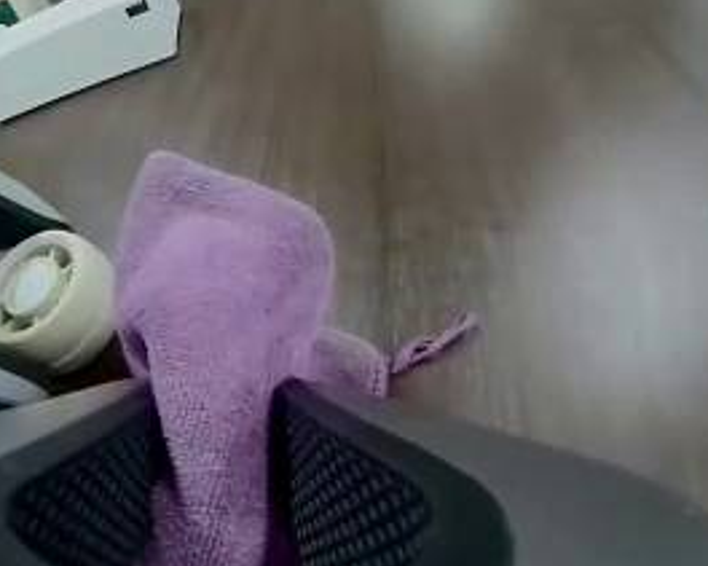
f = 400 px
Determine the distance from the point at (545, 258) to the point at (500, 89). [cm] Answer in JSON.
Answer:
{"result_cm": 13.0}
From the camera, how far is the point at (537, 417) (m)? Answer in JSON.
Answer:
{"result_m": 0.162}
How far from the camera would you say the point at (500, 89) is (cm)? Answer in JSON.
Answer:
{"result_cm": 25.6}
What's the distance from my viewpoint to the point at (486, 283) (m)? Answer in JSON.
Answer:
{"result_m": 0.191}
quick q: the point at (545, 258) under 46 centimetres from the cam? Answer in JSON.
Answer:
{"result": true}
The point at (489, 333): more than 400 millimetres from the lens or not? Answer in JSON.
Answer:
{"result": false}
